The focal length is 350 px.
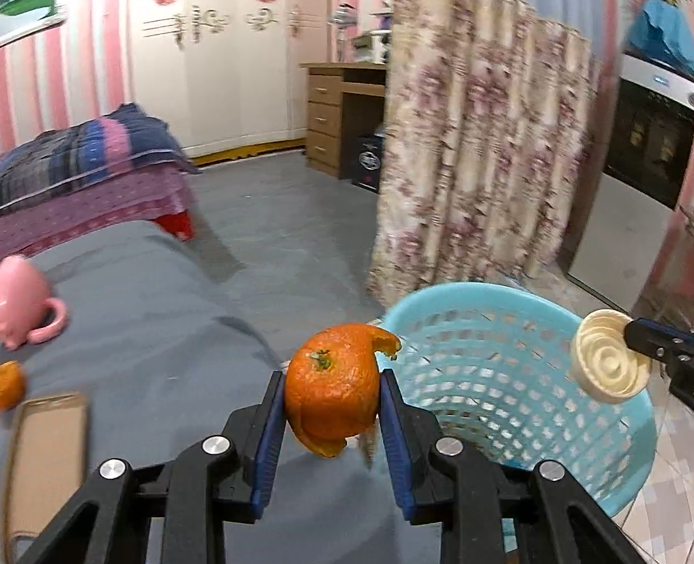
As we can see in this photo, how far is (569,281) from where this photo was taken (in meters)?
1.31

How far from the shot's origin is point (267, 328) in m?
1.00

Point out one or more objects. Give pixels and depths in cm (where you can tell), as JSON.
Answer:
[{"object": "grey cover", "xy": [152, 331], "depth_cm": 25.9}, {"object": "pink mug", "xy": [17, 303]}, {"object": "floral curtain", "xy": [478, 151], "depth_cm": 77.5}, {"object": "tan phone case", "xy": [45, 461]}, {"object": "light blue basket", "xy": [512, 366], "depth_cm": 35.1}]

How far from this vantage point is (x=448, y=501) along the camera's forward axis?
2.32 inches

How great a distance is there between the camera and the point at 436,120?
26.61 inches

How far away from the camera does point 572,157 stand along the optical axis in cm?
97.6

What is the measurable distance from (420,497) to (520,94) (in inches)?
38.90

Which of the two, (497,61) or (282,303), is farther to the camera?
(282,303)

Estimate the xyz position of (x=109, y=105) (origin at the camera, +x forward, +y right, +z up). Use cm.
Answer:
(212.1, -195.0, 150.4)

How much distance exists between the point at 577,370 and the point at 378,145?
1880 millimetres

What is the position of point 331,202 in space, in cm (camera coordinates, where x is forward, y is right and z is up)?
(181.5, -8.0, 42.5)

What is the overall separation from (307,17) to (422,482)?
307.1cm

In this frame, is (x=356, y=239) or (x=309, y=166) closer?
(x=356, y=239)

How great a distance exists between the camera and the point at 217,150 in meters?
2.38

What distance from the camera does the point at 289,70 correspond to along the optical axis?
7.798 ft

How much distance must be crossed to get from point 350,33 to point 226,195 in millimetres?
1524

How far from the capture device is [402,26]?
59.5cm

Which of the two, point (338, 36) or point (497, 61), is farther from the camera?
point (338, 36)
